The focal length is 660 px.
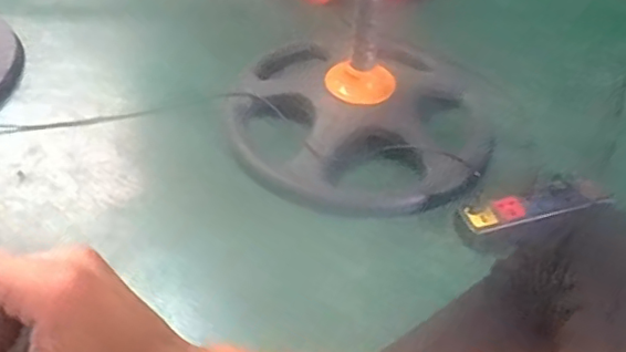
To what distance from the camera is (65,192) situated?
1083 millimetres

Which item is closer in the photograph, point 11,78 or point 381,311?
point 381,311

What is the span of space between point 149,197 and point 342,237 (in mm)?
318

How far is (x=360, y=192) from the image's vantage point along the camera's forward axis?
43.03 inches

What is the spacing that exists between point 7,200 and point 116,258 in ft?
0.771

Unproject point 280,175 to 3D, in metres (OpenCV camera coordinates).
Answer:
(-0.055, -0.001, 1.111)

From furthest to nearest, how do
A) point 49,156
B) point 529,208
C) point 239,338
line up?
point 49,156 → point 529,208 → point 239,338

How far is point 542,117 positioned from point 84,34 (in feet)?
3.271

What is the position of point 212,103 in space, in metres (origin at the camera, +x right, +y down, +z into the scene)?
(-0.182, -0.132, 1.196)

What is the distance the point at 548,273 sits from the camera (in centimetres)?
65.8

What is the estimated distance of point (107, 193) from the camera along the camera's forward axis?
107.8 centimetres

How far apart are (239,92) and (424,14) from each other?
537 millimetres

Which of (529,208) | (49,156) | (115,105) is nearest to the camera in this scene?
(529,208)

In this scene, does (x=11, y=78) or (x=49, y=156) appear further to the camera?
(x=11, y=78)

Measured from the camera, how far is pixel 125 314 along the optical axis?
0.958 ft

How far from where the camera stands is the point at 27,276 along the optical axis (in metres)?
0.270

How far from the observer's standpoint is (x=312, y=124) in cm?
115.2

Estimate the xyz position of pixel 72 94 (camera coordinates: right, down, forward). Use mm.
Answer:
(-470, -159, 1284)

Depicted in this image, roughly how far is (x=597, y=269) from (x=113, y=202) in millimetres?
736

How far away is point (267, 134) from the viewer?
115.2 cm

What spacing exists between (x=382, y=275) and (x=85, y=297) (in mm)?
750

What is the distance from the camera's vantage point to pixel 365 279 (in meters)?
0.979

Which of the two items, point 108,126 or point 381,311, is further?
point 108,126
